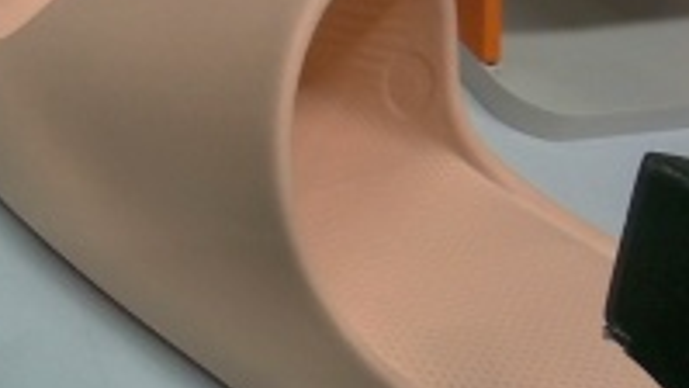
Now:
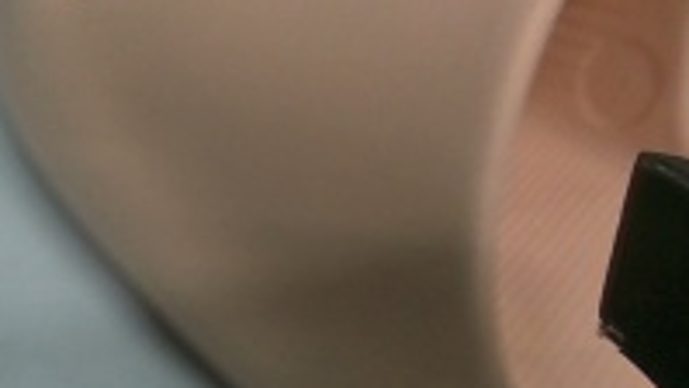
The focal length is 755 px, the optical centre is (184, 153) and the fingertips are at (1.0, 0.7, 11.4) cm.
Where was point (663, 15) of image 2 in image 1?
[429, 33]
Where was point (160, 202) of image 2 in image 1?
[82, 187]
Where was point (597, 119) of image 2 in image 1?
[398, 112]
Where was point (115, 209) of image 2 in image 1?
[50, 201]
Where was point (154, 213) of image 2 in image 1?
[78, 197]
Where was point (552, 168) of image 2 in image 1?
[374, 153]
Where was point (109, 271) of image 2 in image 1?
[63, 263]
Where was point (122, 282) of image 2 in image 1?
[78, 273]
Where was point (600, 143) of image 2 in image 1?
[401, 129]
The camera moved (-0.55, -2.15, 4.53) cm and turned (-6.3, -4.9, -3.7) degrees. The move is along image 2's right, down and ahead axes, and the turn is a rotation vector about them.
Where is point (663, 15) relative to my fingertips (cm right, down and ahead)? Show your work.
In image 1: (429, 33)
Lens distortion: small
With the camera's turn undone = (429, 33) rotated by (6.3, 4.9, 3.7) degrees = (520, -40)
Shift in x = 520 - 663 = -143 px
Pixels from centre = 520 - 184 = 336 px
Depth = (focal length × move right - pixels from centre × move ahead) / shift = (755 × (-0.55) - 336 × 4.53) / (-143) = (-415.25 - 1522.08) / (-143) = -1937.33 / (-143) = 13.5 cm
Right of the camera = (x - centre x) × depth / focal length = (663 - 184) × 13.5 / 755 = 8.6 cm
Down from the camera = (y - centre y) × depth / focal length = (15 - 153) × 13.5 / 755 = -2.5 cm
From the fingertips = (right, down, depth) - fingertips = (8.6, -2.5, 13.5) - (1.0, 0.7, 11.4) = (7.6, -3.2, 2.1) cm
Between the fingers? no
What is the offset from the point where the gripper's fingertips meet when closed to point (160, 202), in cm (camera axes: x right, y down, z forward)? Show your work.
In image 1: (82, 187)
Lens distortion: small
With the camera's turn undone = (82, 187) rotated by (6.3, 4.9, 3.7) degrees = (148, 99)
Shift in y = 99 - 202 = -103 px
Pixels from centre = 99 - 153 = -54 px
Depth = (focal length × move down - pixels from centre × move ahead) / shift = (755 × (-2.15) - (-54) × 4.53) / (-103) = (-1623.25 - (-244.62)) / (-103) = -1378.63 / (-103) = 13.4 cm
Right of the camera = (x - centre x) × depth / focal length = (160 - 184) × 13.4 / 755 = -0.4 cm
Down from the camera = (y - centre y) × depth / focal length = (202 - 153) × 13.4 / 755 = 0.9 cm
From the fingertips = (right, down, depth) - fingertips = (-0.4, 0.9, 13.4) - (1.0, 0.7, 11.4) = (-1.4, 0.2, 2.0) cm
Between the fingers? no
